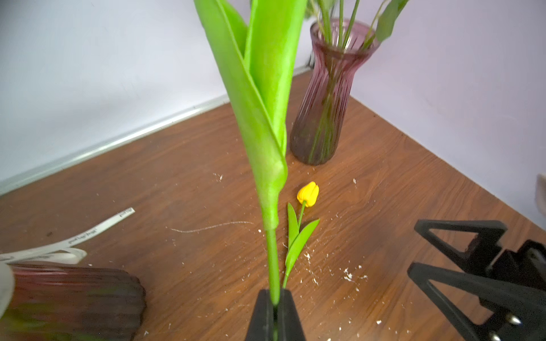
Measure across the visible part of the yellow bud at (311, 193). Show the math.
Real span ≈ 4.6 cm
Endpoints: (300, 203), (318, 187)
Span in pixels = sqrt((318 - 300)^2 + (203 - 187)^2) = 24 px
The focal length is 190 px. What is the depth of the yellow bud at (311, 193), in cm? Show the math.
Depth = focal length * real span / span in pixels = 190 * 4.6 / 24 = 36.4 cm
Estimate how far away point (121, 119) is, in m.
0.42
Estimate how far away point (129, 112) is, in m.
0.42
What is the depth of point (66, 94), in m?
0.34
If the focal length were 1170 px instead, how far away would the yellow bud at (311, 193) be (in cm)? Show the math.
Depth = focal length * real span / span in pixels = 1170 * 4.6 / 24 = 224.2 cm
